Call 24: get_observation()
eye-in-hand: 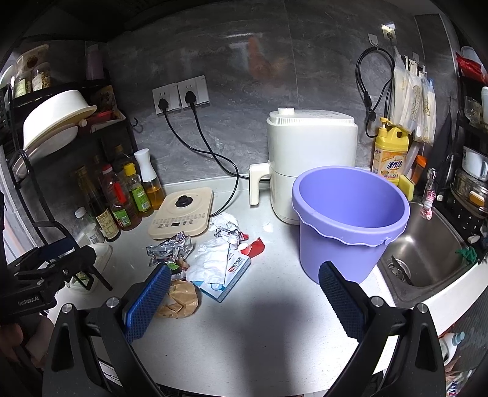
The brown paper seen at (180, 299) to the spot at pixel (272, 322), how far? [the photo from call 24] Approx. 156 mm.
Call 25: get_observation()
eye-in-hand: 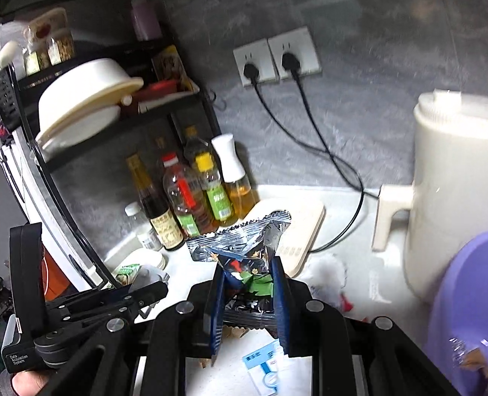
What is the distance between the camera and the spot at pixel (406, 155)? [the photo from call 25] Approx. 352 mm.
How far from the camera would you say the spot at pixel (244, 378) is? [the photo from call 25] Approx. 234 mm.
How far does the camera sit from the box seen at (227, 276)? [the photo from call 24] Approx. 326 mm.
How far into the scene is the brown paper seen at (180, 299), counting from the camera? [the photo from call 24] Approx. 275 mm.
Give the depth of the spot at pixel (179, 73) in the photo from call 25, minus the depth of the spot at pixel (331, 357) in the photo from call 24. 303 mm.
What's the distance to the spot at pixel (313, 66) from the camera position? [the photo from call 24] Approx. 404 mm.
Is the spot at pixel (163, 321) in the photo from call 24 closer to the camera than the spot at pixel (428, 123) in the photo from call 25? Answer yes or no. No.
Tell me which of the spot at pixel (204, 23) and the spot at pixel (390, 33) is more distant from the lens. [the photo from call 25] The spot at pixel (204, 23).
